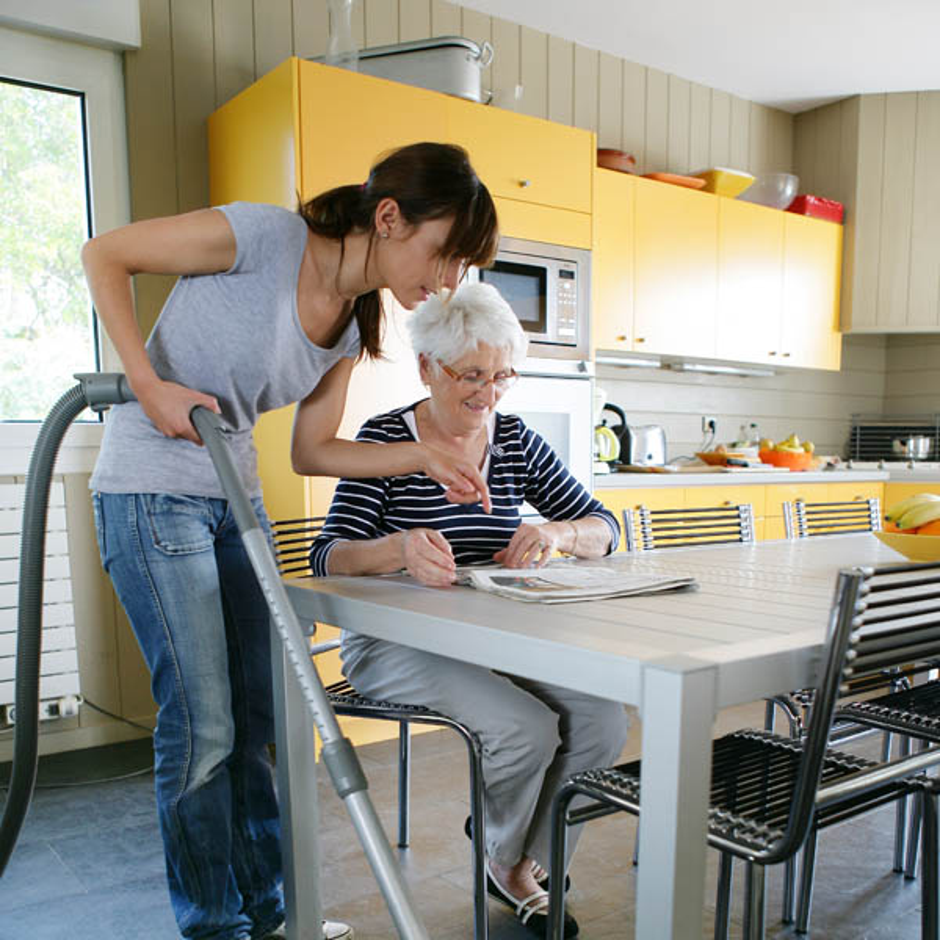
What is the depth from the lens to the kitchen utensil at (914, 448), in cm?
457.0
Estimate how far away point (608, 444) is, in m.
3.428
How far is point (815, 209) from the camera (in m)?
4.227
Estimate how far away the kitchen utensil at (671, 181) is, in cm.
371.5
